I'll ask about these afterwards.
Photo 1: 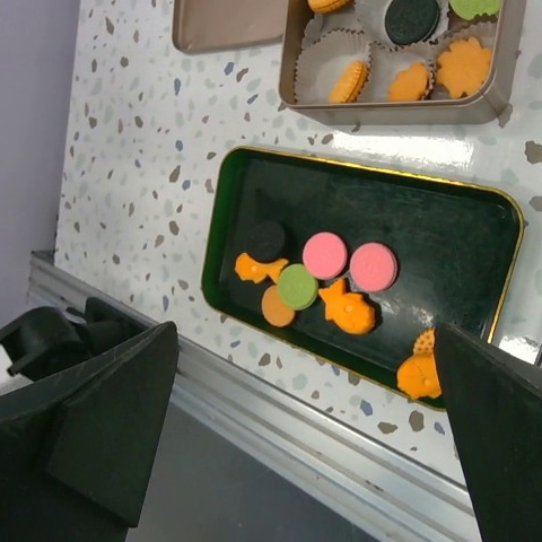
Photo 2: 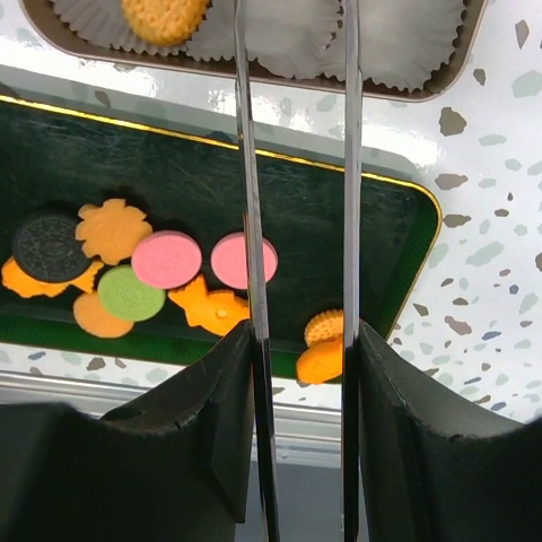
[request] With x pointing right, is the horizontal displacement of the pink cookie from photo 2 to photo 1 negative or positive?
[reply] positive
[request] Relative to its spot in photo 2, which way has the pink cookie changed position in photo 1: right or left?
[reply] right
